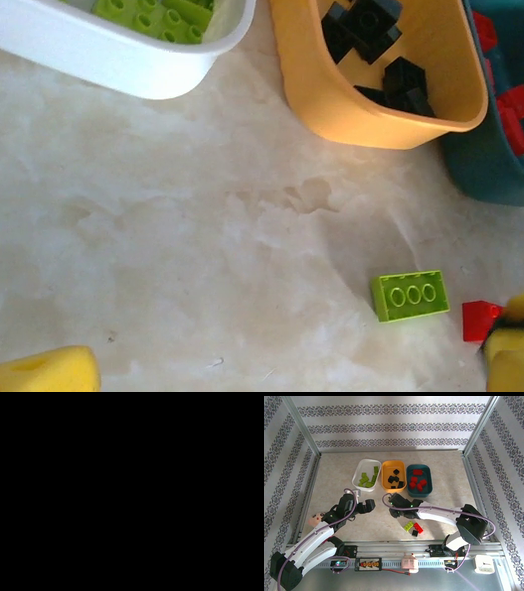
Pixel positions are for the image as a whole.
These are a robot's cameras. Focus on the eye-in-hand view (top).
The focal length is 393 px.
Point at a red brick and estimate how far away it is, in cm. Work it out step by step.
Position in the image: (480, 320)
Endpoints: (482, 301), (482, 341)
Size in the image = 341 - 301 = 40 px
True size ≈ 3.2 cm
Distance = focal length · true size / size in the image = 393 · 3.2 / 40 = 31.4 cm
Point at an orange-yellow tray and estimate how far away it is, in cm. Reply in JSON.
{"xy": [356, 108], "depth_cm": 24.3}
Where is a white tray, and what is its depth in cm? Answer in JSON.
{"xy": [129, 68], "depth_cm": 20.1}
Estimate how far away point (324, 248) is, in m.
0.273
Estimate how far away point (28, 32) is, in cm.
18.2
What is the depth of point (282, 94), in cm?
29.3
